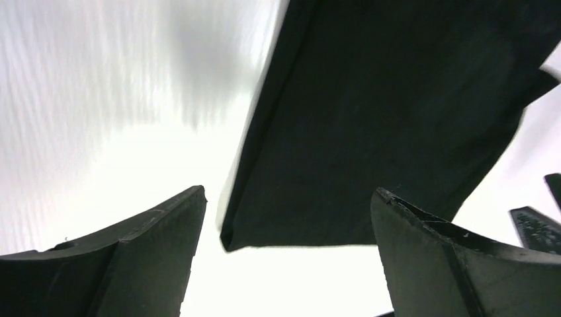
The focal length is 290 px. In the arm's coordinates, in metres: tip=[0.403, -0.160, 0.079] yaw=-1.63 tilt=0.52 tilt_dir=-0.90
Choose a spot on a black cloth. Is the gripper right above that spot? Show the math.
Black cloth: pixel (405, 78)
Spot straight below the gripper: (251, 146)
Offset right in the image ≈ 0.120 m
Offset up in the image ≈ 0.035 m
Image right, in the arm's axes = (cos(yaw), sin(yaw)) = (cos(-1.63), sin(-1.63)) = (-0.059, -0.998)
Image up, in the arm's axes = (-sin(yaw), cos(yaw)) = (0.998, -0.059)
Move = offset right · image right + offset up · image up = 0.120 · (-0.059, -0.998) + 0.035 · (0.998, -0.059) = (0.028, -0.122) m
Goal = tip + move = (0.403, -0.160) + (0.028, -0.122) = (0.431, -0.282) m
Length of the move = √(0.028² + (-0.122)²) = 0.125 m
Lined up (within 0.02 m)? 0.125 ≥ 0.02, so no
